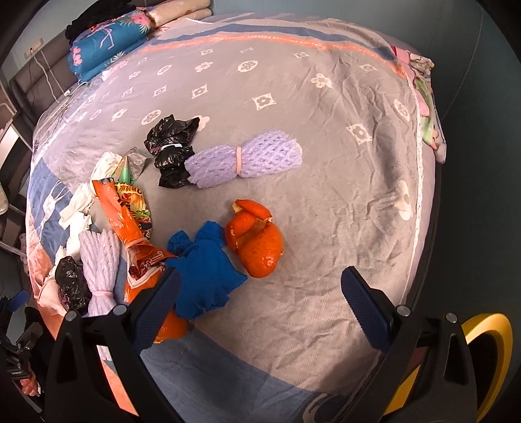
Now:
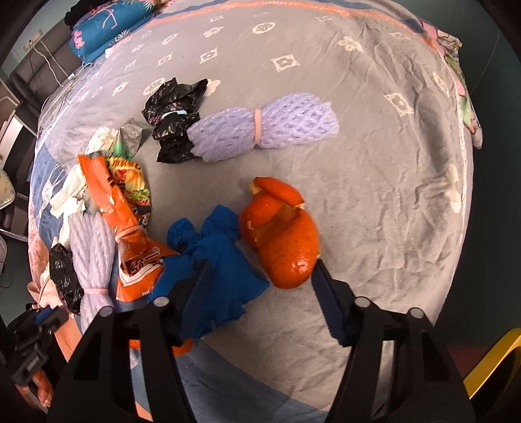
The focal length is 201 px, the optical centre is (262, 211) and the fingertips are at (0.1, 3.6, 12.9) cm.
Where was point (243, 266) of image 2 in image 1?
[226, 264]
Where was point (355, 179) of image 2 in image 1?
[315, 199]
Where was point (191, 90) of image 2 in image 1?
[186, 126]
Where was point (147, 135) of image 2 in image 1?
[148, 162]
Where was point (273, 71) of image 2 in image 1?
[253, 109]
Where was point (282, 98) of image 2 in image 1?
[258, 137]
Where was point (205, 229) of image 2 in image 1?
[197, 238]
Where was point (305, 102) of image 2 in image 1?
[276, 139]
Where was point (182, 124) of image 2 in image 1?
[179, 156]
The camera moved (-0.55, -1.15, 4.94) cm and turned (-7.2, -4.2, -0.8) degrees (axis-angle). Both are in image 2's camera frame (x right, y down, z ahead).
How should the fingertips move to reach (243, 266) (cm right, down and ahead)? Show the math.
Match in image 1: (226, 264)
Lens distortion: small
With the camera's turn undone = (226, 264) rotated by (7.2, 4.2, 0.8) degrees = (241, 237)
Parallax in y = 237 − 266 = -29 px
Pixels from centre = 237 − 211 = 26 px
Depth = (focal length × move down − pixels from centre × move ahead) ÷ parallax = (201 × (-1.15) − 26 × 4.94) ÷ (-29) = (-231.15 − 128.44) ÷ (-29) = -359.59 ÷ (-29) = 12.4 cm
Right of the camera = (x − centre x) × depth ÷ focal length = (243 − 262) × 12.4 ÷ 201 = -1.2 cm
Down from the camera = (y − centre y) × depth ÷ focal length = (266 − 211) × 12.4 ÷ 201 = 3.4 cm
Offset = (right, down, depth) − fingertips = (-1.2, 3.4, 12.4) − (0.1, 3.6, 12.9) = (-1.3, -0.2, -0.5) cm
Between the fingers? yes
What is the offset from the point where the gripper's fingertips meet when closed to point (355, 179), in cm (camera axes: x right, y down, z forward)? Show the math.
Match in image 1: (315, 199)
Lens distortion: too large to triangulate
Depth ≈ 15.3 cm
Right of the camera ≈ 7.8 cm
Down from the camera ≈ -2.7 cm
Offset = (right, down, depth) − fingertips = (7.8, -2.7, 15.3) − (0.1, 3.6, 12.9) = (7.7, -6.3, 2.4) cm
Between the fingers? no
